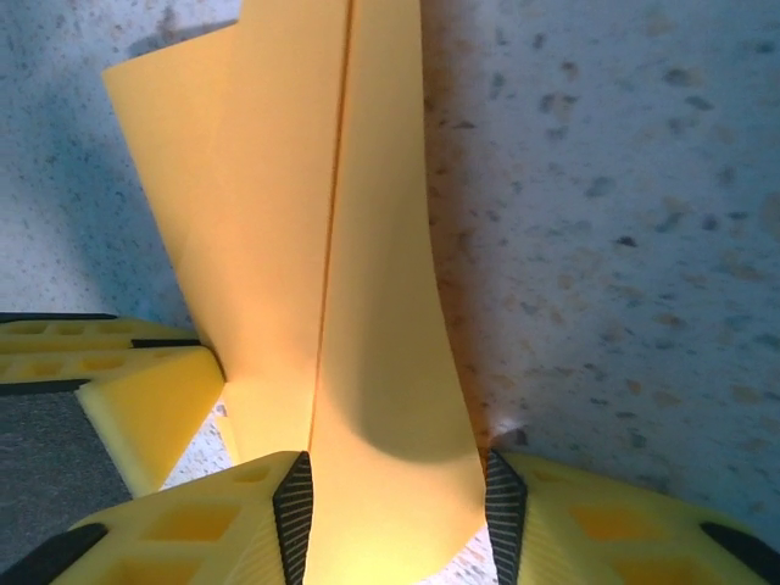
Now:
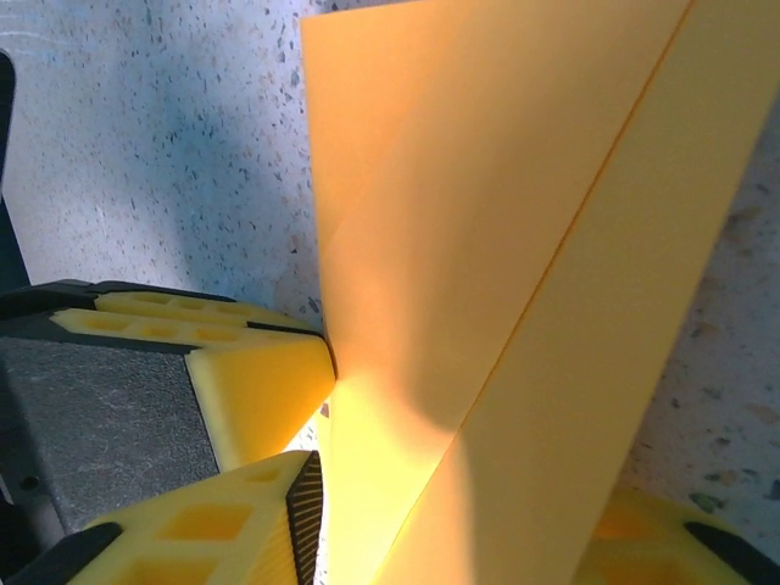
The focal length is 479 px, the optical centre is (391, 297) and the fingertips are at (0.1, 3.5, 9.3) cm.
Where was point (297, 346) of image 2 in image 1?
[185, 360]
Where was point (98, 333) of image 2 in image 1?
out of view
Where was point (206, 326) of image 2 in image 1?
[91, 353]
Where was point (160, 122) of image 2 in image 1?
[37, 146]
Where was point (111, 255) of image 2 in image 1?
[13, 274]
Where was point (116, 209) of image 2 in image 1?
[10, 228]
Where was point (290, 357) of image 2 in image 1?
[179, 372]
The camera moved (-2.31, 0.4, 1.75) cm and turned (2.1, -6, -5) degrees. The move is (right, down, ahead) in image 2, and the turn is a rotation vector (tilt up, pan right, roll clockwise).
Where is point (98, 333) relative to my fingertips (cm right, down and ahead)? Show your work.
Match in image 1: out of view, so can't triangulate
Depth ≈ 10.0 cm
Right of the camera = (x - centre x) · depth / focal length = (98 - 391) · 10.0 / 479 = -6.1 cm
Down from the camera = (y - centre y) · depth / focal length = (333 - 297) · 10.0 / 479 = 0.8 cm
Offset = (right, down, depth) - fingertips = (-6.1, 0.8, 10.0) - (0.1, 3.5, 9.3) = (-6.2, -2.7, 0.7) cm
Between the fingers? no
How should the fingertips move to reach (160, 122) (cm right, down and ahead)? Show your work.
Match in image 1: (37, 146)
Lens distortion: small
Without the rotation = (37, 146) rotated by (-2.1, 6, 5) degrees = (125, 148)
Parallax in x = 125 - 160 = -35 px
Pixels from centre = 125 - 391 = -266 px
Depth = (focal length · move right - pixels from centre · move ahead) / parallax = (479 · (-2.31) - (-266) · 1.75) / (-35) = (-1106.49 - (-465.5)) / (-35) = -640.99 / (-35) = 18.3 cm
Right of the camera = (x - centre x) · depth / focal length = (160 - 391) · 18.3 / 479 = -8.8 cm
Down from the camera = (y - centre y) · depth / focal length = (122 - 297) · 18.3 / 479 = -6.7 cm
Offset = (right, down, depth) - fingertips = (-8.8, -6.7, 18.3) - (0.1, 3.5, 9.3) = (-8.9, -10.2, 9.0) cm
Between the fingers? no
